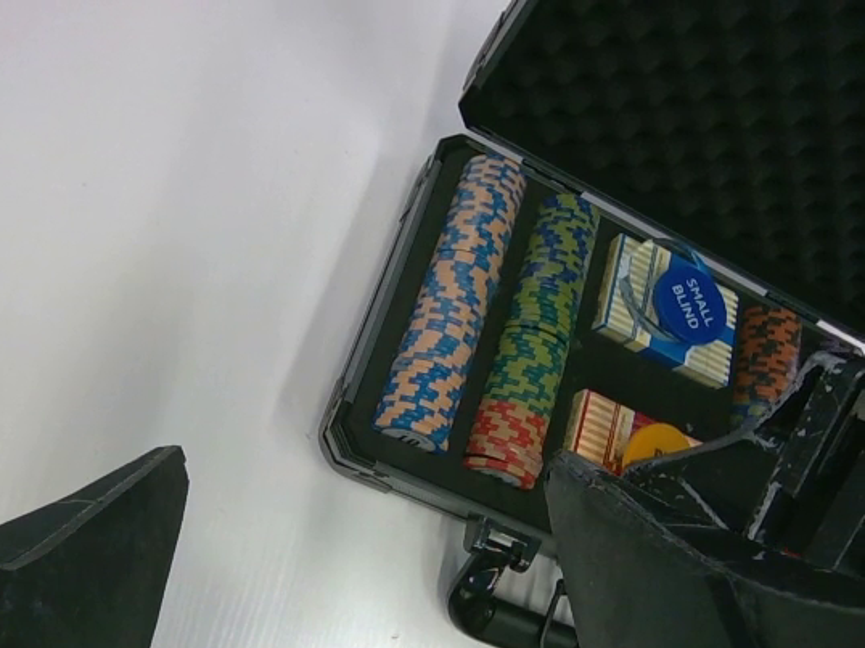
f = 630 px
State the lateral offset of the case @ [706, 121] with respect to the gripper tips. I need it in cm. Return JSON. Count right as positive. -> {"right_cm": 18.7}
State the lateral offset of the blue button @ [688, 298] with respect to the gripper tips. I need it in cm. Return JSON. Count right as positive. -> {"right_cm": 18.8}
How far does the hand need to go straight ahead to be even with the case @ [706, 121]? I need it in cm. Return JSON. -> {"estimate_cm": 25.1}
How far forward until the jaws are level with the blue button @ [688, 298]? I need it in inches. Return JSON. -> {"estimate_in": 7.6}
